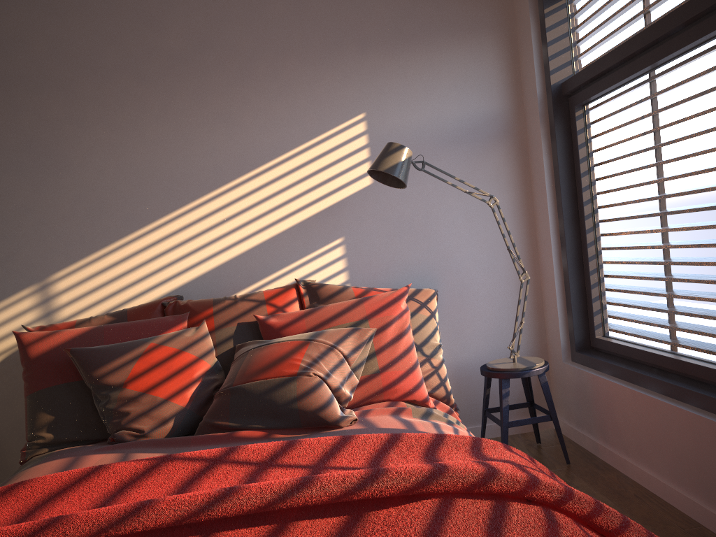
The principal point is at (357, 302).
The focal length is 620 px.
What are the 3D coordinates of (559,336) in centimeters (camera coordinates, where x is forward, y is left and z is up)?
(333, -108, -18)

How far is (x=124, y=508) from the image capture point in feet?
4.44

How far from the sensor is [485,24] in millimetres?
3343

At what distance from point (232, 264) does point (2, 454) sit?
1556mm

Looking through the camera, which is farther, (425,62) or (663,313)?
(425,62)

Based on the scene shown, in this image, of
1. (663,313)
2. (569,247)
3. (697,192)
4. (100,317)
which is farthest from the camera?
(569,247)

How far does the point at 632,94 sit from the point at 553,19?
2.41ft

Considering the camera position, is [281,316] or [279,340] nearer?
[279,340]

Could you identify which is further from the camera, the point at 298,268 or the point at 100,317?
the point at 298,268

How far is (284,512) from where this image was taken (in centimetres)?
145

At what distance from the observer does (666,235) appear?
2.56 m

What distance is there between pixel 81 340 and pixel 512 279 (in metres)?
2.22

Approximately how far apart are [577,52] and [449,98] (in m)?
0.67

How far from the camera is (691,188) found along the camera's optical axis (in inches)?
92.9

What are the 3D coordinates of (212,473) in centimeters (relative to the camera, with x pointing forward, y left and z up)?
(165, 39, -46)

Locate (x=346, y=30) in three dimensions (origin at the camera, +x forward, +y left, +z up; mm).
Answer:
(3270, 61, 1437)

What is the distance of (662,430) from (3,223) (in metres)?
3.23

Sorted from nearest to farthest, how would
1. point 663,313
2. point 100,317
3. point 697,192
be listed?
point 697,192
point 663,313
point 100,317

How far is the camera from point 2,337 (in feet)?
10.5

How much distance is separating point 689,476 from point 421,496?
1413 millimetres

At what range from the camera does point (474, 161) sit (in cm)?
339

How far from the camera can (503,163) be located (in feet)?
11.2

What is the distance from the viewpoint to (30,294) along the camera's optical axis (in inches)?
126
